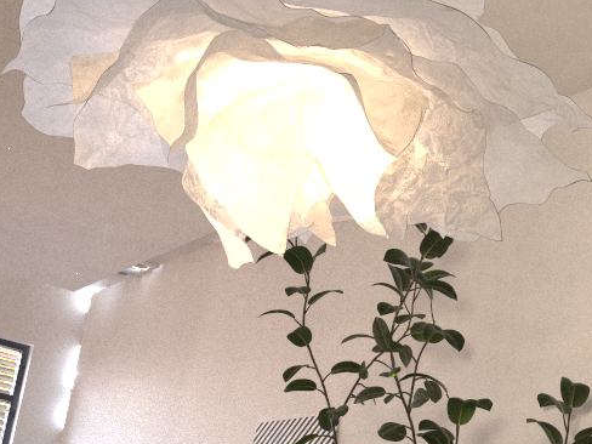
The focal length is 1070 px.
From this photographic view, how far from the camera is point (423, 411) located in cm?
564

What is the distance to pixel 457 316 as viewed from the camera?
18.6 ft

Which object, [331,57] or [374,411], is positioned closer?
[331,57]

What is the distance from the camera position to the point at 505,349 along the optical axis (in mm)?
5248

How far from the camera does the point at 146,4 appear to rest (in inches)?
71.2

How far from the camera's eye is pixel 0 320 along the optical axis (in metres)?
10.1

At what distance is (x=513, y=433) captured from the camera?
5.00 meters

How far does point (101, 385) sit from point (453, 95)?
26.9ft

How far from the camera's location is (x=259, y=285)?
7.72m

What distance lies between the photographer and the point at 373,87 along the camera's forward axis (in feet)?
5.89

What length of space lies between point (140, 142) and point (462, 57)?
29.1 inches

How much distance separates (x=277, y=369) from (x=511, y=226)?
2.24 m

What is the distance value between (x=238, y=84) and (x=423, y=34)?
36cm

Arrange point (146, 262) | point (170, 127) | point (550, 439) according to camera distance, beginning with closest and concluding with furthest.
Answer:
point (170, 127)
point (550, 439)
point (146, 262)

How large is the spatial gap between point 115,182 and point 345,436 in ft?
7.83

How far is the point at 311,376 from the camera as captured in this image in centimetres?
673

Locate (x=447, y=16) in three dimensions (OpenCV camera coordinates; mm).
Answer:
(232, -313, 1674)

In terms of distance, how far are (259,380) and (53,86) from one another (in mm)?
5309

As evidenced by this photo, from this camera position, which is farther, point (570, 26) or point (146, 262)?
point (146, 262)

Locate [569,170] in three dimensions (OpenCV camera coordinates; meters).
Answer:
(0.53, -0.10, 2.08)

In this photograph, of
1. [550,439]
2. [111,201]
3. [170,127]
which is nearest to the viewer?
[170,127]

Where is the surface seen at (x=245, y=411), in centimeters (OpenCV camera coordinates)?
(-35, 130, 731)

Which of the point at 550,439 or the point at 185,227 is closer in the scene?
the point at 550,439
